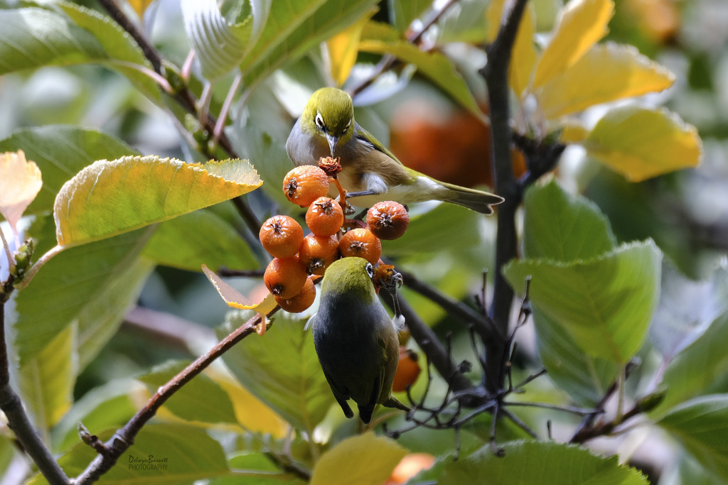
What is the true 3D distance from the cluster of orange berries @ (x=323, y=234) to the hanging green bird @ (x=355, y=338)?
a: 28 millimeters
b: 49 millimeters
b
From the camera, how far is the green leaf @ (x=142, y=194)?
a: 261 millimeters
b: 140 millimeters
c: 487 millimeters
d: 908 millimeters
c
Measure the green bird perched upright @ (x=368, y=158) to the green leaf @ (x=142, y=194), straight line.
a: 258 millimeters
b: 124 millimeters
b
Estimate the distance from the camera to the hanging green bird @ (x=355, y=338).
a: 434 millimeters
b: 260 millimeters
c: 724 millimeters
d: 1209 millimeters
a
The cluster of orange berries @ (x=323, y=234) closer than the green bird perched upright @ (x=368, y=158)?
a: No
b: Yes
b
